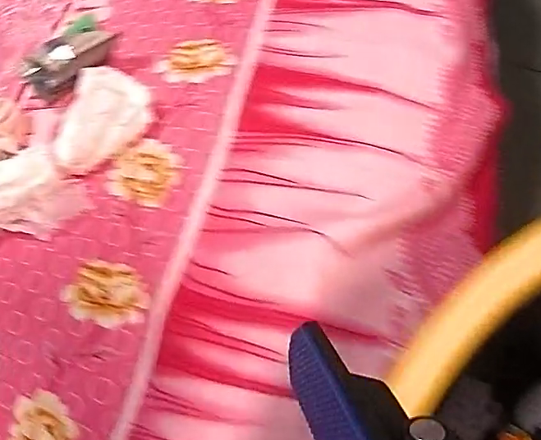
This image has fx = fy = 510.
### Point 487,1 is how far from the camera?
About 37.9cm.

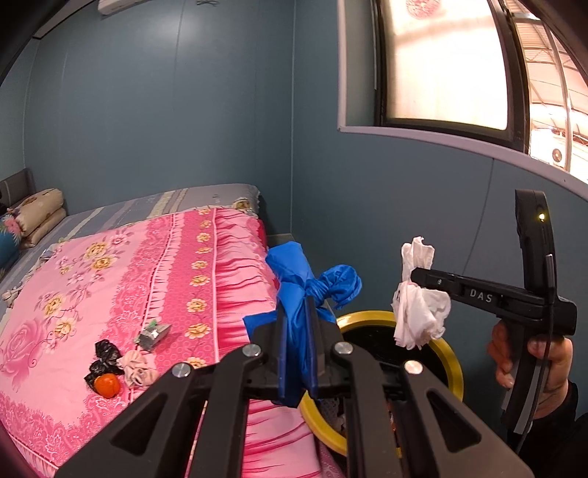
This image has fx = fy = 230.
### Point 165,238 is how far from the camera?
About 77.2cm.

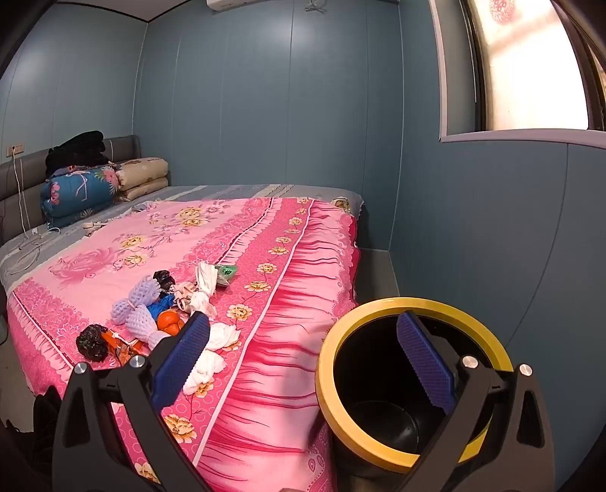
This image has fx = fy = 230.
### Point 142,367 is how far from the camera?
About 6.3cm.

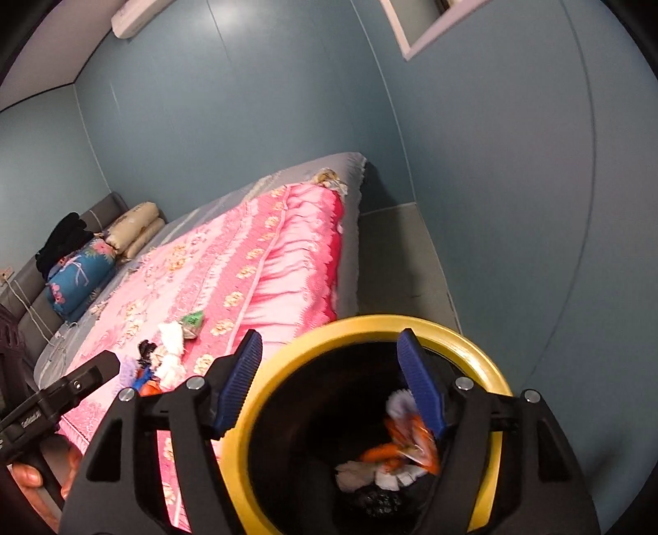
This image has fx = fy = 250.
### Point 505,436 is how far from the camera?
About 6.1cm.

